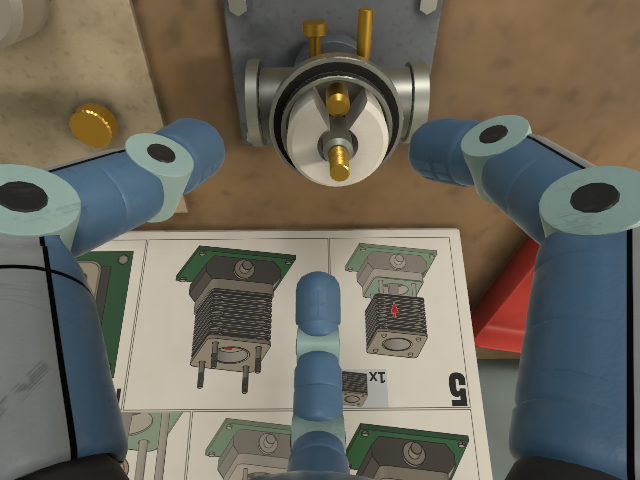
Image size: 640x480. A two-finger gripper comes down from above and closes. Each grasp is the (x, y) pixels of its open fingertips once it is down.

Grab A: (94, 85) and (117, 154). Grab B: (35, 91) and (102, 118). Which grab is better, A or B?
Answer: A

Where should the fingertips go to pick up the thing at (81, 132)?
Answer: [[65, 92], [129, 149]]

